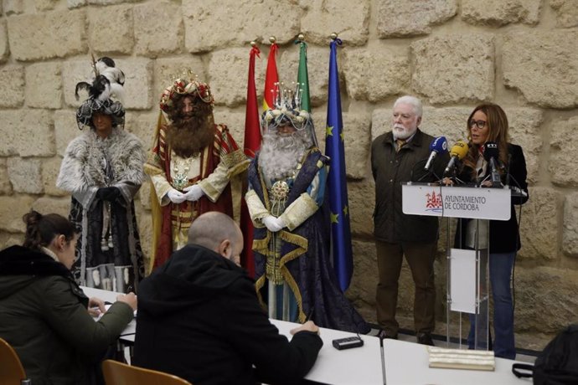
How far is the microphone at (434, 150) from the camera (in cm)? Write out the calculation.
Edges: (447, 142), (424, 166)
Actual size parallel to the image plane ≈ 16.6 cm
Size in the image = √((447 − 424)² + (166 − 142)²) = 33 px
Focal length ≈ 680 px
Depth = focal length × actual size ÷ size in the image = 680 × 16.6 ÷ 33 = 342.1 cm
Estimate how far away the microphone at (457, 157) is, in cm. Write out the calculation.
Edges: (461, 139), (446, 174)
Actual size parallel to the image plane ≈ 18.1 cm
Size in the image = √((461 − 446)² + (174 − 139)²) = 38 px
Depth = focal length × actual size ÷ size in the image = 680 × 18.1 ÷ 38 = 323.9 cm
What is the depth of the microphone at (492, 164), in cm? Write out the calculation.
Edges: (490, 141), (495, 186)
Actual size parallel to the image plane ≈ 20.7 cm
Size in the image = √((495 − 490)² + (186 − 141)²) = 45 px
Depth = focal length × actual size ÷ size in the image = 680 × 20.7 ÷ 45 = 312.8 cm
